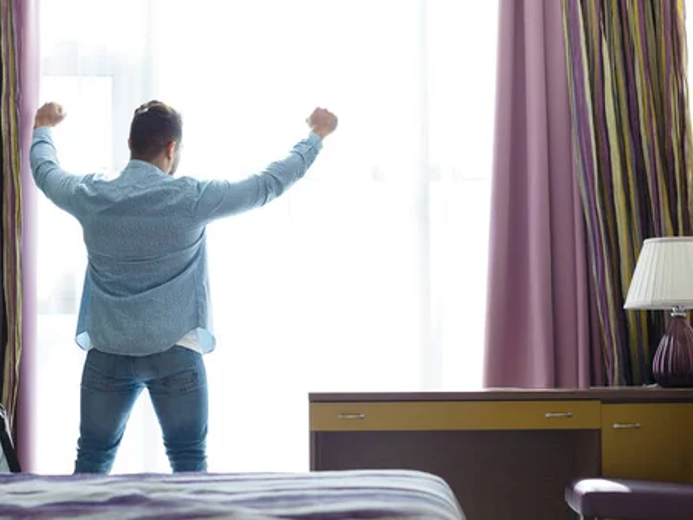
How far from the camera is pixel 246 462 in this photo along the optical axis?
3.80 metres

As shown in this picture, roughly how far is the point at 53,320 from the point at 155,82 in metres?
0.89

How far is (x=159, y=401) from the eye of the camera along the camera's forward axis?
2.96 m

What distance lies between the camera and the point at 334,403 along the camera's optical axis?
325 cm

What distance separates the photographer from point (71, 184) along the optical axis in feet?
9.99

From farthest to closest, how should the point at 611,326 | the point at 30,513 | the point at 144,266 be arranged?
the point at 611,326 > the point at 144,266 > the point at 30,513

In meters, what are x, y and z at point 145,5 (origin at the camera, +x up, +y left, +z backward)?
(0.88, 0.69, -3.84)

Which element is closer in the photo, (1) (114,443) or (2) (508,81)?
(1) (114,443)

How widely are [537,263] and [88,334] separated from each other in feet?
4.96

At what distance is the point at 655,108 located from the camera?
3736mm

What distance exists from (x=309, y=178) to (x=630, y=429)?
4.44ft

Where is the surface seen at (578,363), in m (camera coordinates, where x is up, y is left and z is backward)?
(-0.34, -0.76, -3.71)

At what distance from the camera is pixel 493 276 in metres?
3.73

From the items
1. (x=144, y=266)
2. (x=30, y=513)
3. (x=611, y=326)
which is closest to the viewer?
(x=30, y=513)

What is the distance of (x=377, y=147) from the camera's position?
385 centimetres

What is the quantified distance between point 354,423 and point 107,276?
0.83m

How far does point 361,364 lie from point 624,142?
1.14 meters

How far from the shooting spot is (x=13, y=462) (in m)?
3.23

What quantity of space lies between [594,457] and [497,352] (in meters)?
0.55

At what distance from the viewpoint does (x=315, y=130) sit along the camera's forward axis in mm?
3274

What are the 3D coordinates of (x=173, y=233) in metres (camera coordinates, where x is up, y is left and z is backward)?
(0.07, 0.46, -2.95)

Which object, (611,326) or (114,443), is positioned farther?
(611,326)
